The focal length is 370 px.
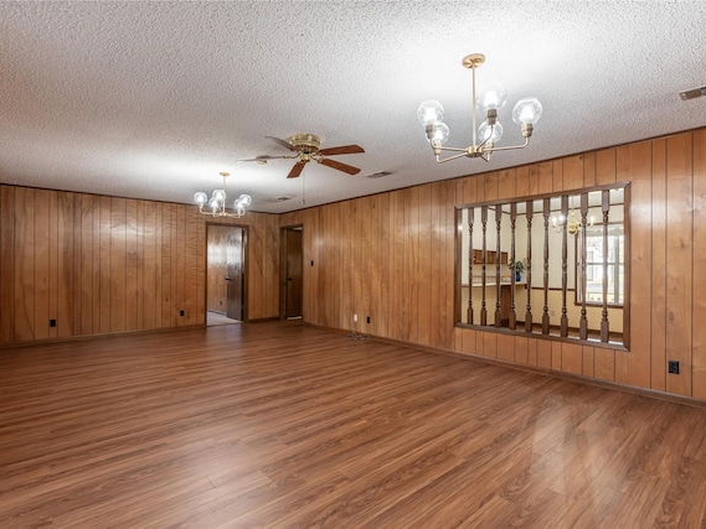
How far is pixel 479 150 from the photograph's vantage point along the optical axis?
224 centimetres

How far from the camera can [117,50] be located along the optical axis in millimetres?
2112

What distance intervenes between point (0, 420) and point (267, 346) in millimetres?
3144

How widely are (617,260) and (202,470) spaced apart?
6896 millimetres

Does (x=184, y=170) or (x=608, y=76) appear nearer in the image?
(x=608, y=76)

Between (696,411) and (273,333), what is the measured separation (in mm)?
5665

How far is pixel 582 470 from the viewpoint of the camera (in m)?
2.21

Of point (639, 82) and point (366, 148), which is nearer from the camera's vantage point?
point (639, 82)

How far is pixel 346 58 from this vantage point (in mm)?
2199

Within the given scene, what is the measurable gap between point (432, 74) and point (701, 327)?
3.21m

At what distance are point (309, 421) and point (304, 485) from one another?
84 centimetres

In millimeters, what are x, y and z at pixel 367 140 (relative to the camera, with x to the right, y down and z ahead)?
(145, -1196, 3593)

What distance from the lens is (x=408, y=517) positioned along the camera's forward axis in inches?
70.6

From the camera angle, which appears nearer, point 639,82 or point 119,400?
point 639,82

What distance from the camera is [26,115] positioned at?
3.01 m

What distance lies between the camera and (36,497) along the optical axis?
6.30 ft

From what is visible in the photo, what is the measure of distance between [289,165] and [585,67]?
10.2 ft

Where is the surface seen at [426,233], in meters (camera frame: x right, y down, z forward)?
(1.08, -0.46, 5.51)

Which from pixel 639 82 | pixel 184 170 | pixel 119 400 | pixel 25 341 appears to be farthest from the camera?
pixel 25 341

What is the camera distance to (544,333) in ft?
14.1

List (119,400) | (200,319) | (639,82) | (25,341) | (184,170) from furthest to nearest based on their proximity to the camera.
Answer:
(200,319), (25,341), (184,170), (119,400), (639,82)

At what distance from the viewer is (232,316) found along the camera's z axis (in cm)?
855

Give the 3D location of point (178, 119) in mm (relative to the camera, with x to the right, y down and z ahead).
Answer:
(-1447, -1202, 3096)
